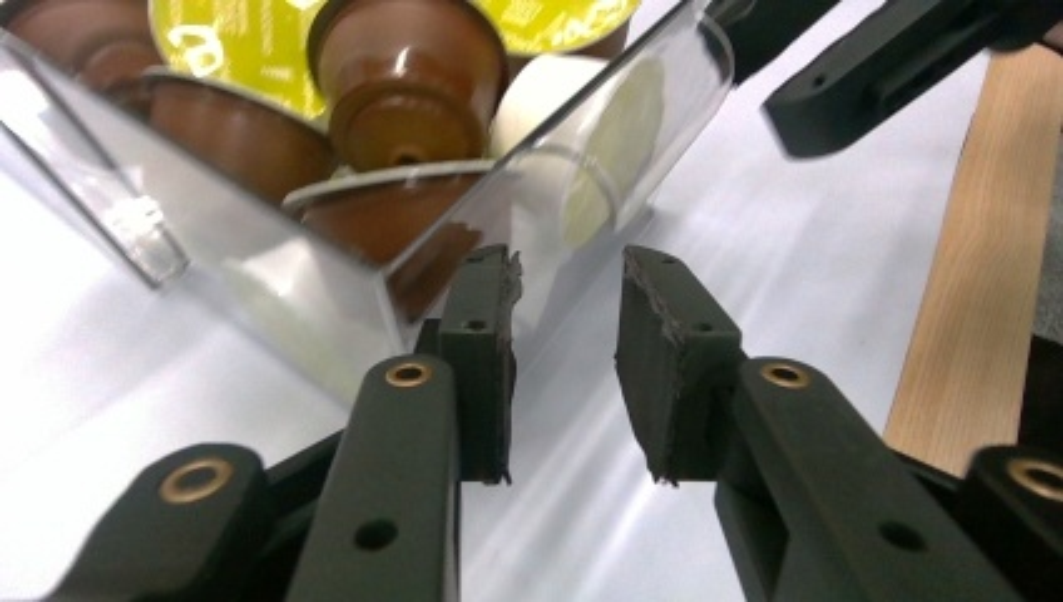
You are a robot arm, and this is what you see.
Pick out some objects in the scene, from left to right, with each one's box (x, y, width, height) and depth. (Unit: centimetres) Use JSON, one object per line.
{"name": "brown coffee capsule", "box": [0, 0, 163, 90], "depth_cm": 14.7}
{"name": "brown coffee capsule", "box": [143, 70, 195, 133], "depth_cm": 13.1}
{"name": "brown coffee capsule", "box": [286, 161, 205, 160], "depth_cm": 10.5}
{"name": "brown coffee capsule", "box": [308, 0, 201, 171], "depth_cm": 12.2}

